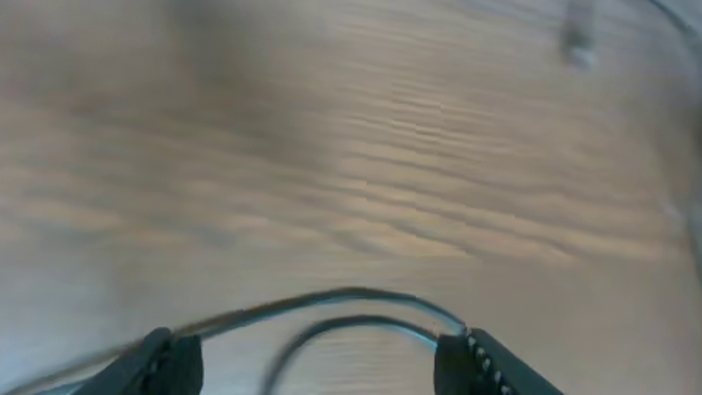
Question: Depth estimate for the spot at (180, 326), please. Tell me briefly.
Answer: 26.7 centimetres or so.

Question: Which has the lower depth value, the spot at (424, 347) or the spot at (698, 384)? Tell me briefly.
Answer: the spot at (424, 347)

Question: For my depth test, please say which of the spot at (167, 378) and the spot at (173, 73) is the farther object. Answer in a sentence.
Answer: The spot at (173, 73), it's more distant.

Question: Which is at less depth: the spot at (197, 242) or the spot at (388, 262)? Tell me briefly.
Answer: The spot at (197, 242), it seems.

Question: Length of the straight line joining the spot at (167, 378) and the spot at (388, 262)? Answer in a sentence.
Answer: I'd say 25.9 centimetres.

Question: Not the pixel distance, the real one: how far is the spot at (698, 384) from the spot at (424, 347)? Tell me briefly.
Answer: Just about 25.4 centimetres.

